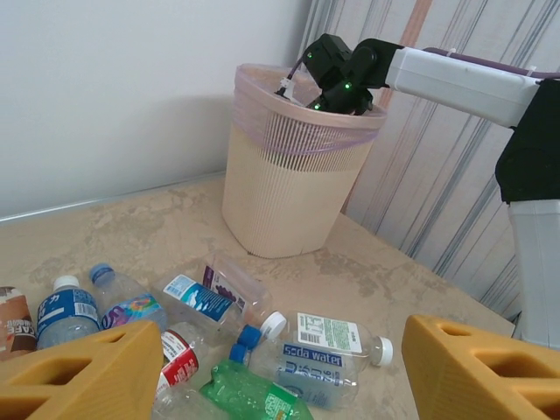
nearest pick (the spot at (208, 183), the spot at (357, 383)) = spot at (357, 383)
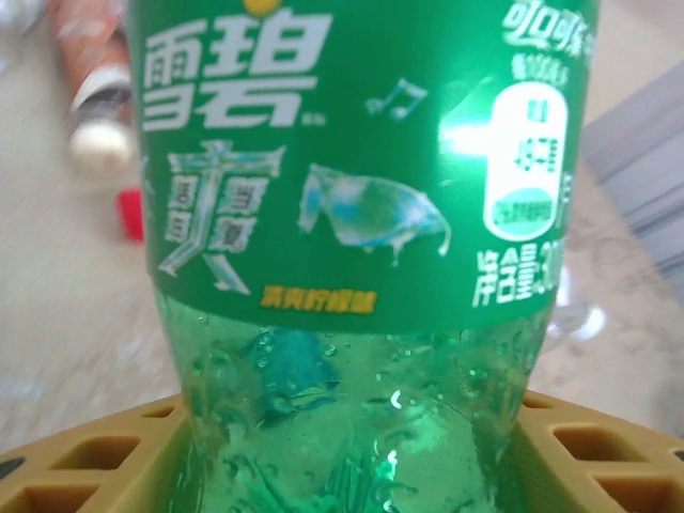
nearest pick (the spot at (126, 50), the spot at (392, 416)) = spot at (392, 416)
